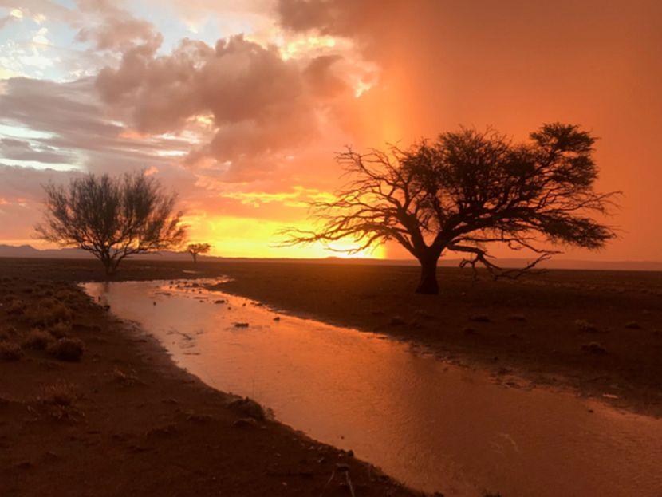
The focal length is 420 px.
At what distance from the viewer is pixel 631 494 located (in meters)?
5.71

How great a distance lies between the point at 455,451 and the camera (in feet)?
22.2

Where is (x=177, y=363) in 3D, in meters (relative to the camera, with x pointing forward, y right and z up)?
(12.10, -4.42, -3.30)

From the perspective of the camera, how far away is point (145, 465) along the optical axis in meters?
5.62

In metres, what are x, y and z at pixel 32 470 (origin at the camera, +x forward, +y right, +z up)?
(5.37, -3.81, -2.83)

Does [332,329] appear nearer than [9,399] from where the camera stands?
No

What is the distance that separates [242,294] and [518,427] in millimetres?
29234

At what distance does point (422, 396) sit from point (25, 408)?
7.81 metres

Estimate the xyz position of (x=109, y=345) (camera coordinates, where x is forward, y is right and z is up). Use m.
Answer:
(13.63, -7.17, -3.15)

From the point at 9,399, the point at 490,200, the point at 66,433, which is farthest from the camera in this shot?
the point at 490,200

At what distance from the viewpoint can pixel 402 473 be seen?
6.05 m

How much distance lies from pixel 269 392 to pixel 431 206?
19.6 meters

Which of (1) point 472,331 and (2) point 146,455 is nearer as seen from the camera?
(2) point 146,455

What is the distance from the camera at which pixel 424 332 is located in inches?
672

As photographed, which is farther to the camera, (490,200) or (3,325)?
(490,200)

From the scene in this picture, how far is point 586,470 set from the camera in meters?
6.29

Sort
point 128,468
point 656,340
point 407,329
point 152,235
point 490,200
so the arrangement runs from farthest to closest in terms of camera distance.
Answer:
point 152,235 > point 490,200 > point 407,329 > point 656,340 > point 128,468

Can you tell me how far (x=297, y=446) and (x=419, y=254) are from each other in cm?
2171

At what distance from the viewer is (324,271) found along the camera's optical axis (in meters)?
75.2

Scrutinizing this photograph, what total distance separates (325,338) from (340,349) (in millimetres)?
2003

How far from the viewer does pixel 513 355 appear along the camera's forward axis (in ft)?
44.1

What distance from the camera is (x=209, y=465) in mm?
5723

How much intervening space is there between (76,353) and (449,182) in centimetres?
2068
